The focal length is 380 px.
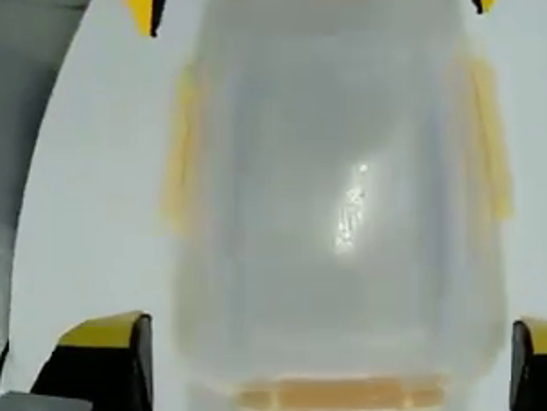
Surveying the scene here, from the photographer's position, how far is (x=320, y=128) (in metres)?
0.20

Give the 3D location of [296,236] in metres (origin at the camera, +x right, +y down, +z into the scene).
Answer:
(0.011, 0.015, 0.189)

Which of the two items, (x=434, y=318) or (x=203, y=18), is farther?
(x=203, y=18)

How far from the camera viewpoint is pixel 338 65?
204mm

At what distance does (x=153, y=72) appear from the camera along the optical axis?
223mm

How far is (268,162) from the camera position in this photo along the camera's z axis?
19.9cm

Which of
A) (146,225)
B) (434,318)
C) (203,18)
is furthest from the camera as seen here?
(203,18)

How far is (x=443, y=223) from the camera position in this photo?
178 millimetres

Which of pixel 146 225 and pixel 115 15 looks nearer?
pixel 146 225

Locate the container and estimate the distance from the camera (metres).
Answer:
[338,185], 0.191 metres

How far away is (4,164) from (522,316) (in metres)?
0.34

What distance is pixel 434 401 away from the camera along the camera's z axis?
6.36 inches

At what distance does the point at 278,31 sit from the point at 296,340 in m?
0.18

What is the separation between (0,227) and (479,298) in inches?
11.68

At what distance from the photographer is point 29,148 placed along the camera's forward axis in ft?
0.79

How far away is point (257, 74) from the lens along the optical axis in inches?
8.30

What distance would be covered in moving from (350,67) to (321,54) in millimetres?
19

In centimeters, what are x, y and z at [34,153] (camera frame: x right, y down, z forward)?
(-16.9, -3.0, 22.8)

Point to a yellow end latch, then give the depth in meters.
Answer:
(341, 395), 0.170 meters
